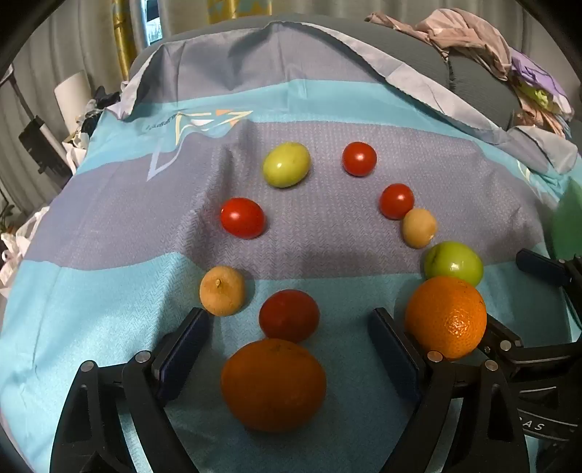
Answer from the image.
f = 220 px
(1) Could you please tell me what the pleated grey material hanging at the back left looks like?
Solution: It looks like a grey curtain.
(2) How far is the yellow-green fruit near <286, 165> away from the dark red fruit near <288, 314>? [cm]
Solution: 10.6
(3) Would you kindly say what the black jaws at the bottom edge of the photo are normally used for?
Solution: Gripping and picking up objects.
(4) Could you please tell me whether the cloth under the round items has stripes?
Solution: Yes, it does.
